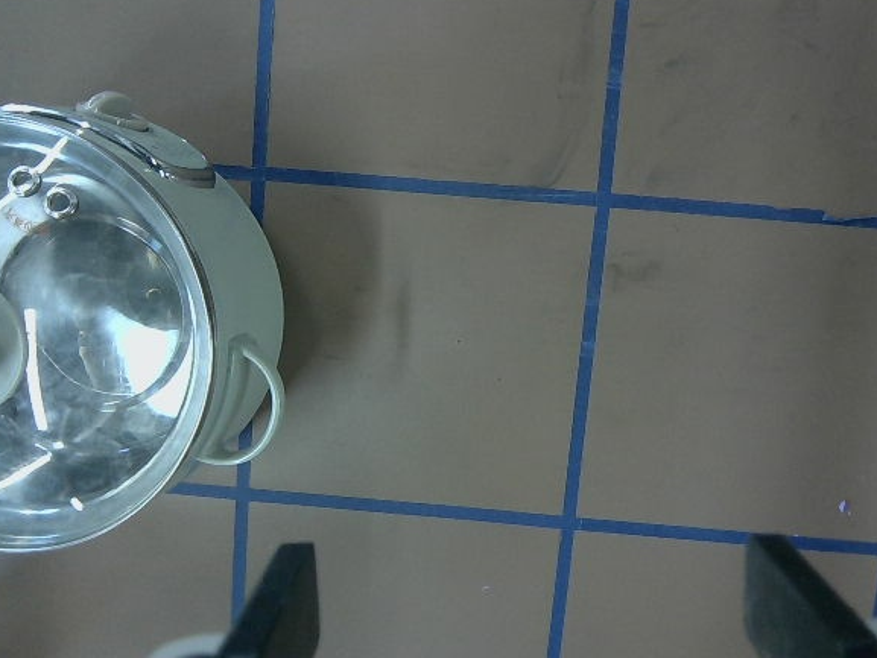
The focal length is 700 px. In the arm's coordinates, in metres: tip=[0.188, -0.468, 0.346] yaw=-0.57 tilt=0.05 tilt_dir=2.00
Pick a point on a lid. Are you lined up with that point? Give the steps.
Lid: at (96, 315)
Spot straight below the gripper: (510, 341)
Offset right in the picture ≈ -0.267 m
Offset up in the picture ≈ 0.027 m
Picture right, in the arm's axes = (cos(yaw), sin(yaw)) = (cos(-0.57), sin(-0.57)) = (0.842, -0.540)
Picture up, in the arm's axes = (-sin(yaw), cos(yaw)) = (0.540, 0.842)
Move = offset right × picture right + offset up × picture up = -0.267 × (0.842, -0.540) + 0.027 × (0.540, 0.842) = (-0.210, 0.167) m
Target = tip + move = (0.188, -0.468) + (-0.210, 0.167) = (-0.022, -0.301) m
Length of the move = √((-0.210)² + 0.167²) = 0.268 m
Lined up (within 0.02 m)? 0.268 ≥ 0.02, so no
